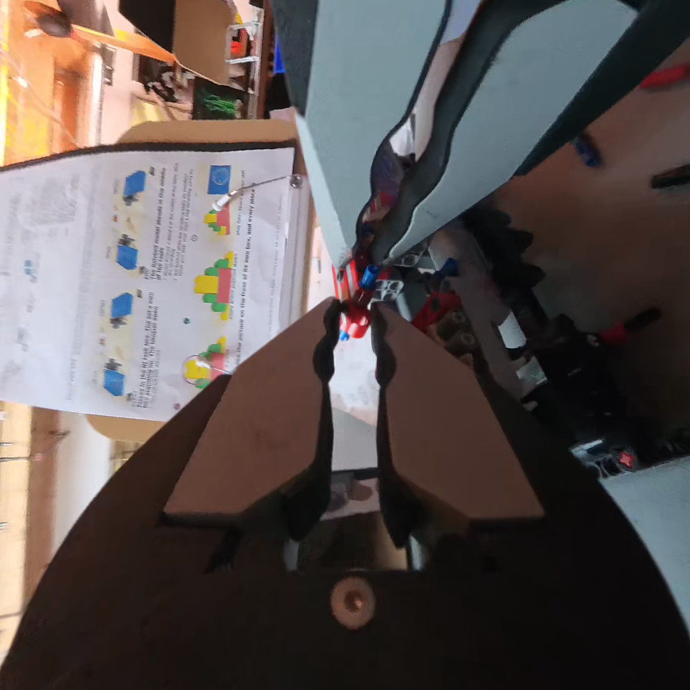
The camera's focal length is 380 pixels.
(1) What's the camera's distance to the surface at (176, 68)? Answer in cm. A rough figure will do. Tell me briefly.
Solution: Roughly 219 centimeters from the viewpoint.
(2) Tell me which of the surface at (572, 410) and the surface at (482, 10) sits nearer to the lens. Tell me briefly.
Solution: Looks like the surface at (482, 10).
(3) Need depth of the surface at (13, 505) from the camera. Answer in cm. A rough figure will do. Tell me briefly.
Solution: Approximately 494 centimeters.
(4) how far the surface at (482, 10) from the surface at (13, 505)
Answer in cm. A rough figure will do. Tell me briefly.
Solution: Close to 675 centimeters.
